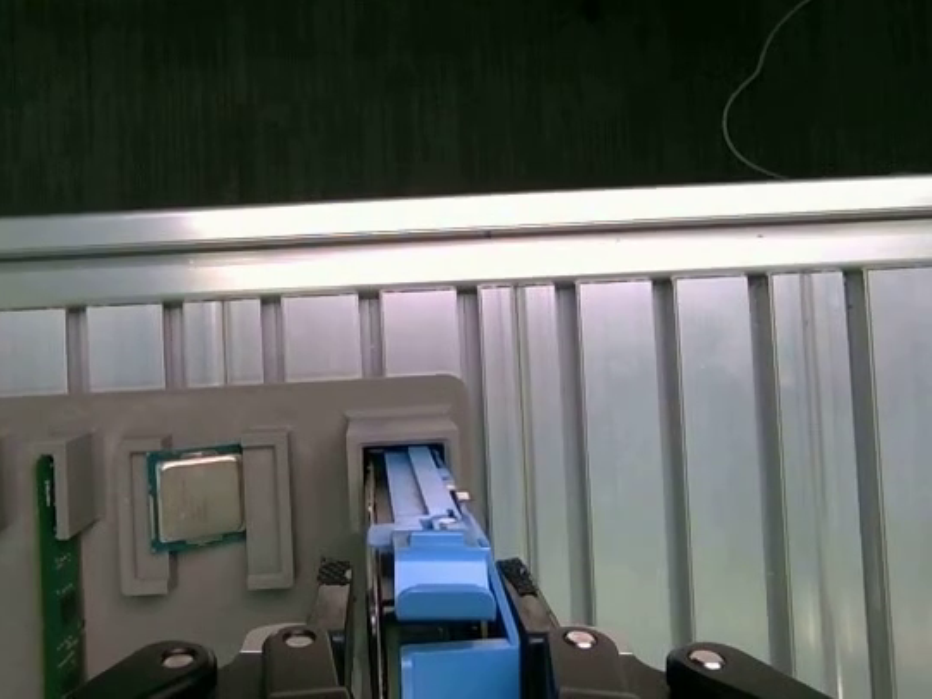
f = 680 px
The processor chip is roughly 0.034m across.
The depth at the processor chip is 0.254m.
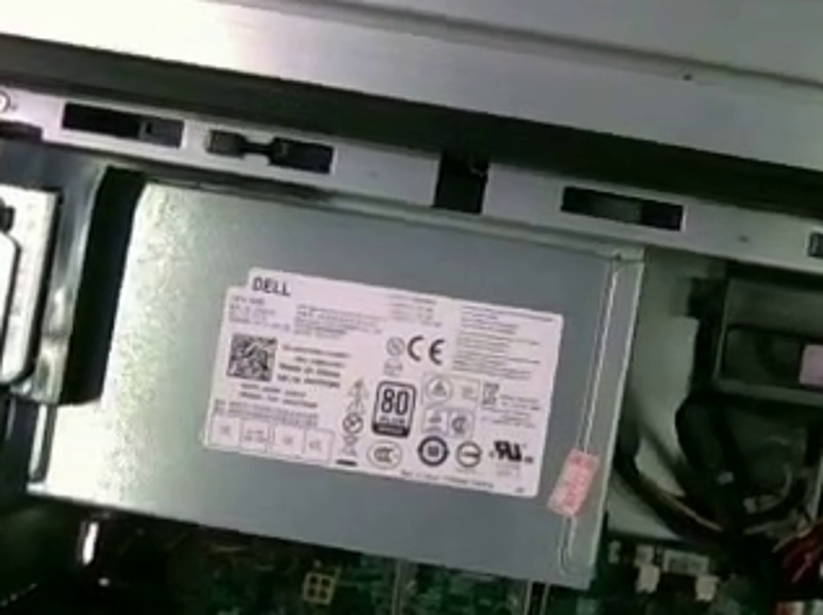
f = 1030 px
The power supply box is roughly 0.076m across.
The depth at the power supply box is 0.236m.
